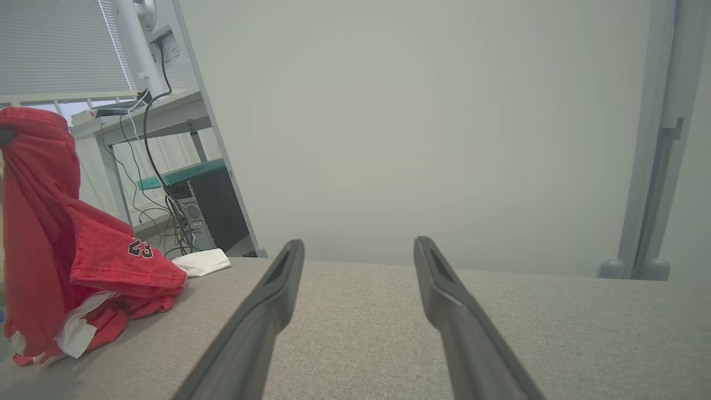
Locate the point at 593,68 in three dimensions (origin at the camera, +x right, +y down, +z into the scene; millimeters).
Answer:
(379, -246, 420)

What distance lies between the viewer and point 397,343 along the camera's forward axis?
0.25 metres

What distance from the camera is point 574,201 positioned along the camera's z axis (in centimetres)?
50.1

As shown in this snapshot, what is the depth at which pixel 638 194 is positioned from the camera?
45.9 centimetres

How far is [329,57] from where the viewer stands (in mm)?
578

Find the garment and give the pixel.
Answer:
(67, 244)

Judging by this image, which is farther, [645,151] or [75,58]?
[75,58]

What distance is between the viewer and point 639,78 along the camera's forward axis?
0.40 m

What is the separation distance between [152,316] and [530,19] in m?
0.73

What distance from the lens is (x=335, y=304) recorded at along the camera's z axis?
330mm

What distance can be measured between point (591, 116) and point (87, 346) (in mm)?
798

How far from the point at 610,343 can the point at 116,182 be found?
1793mm

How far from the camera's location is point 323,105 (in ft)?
2.05

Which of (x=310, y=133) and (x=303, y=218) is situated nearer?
(x=310, y=133)

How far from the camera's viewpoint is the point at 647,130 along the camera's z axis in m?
0.42

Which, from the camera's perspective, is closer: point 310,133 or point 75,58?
point 310,133

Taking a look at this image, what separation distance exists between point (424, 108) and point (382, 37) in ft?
0.51

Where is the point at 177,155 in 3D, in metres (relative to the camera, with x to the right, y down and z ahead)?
(-1.613, -0.611, 2.485)
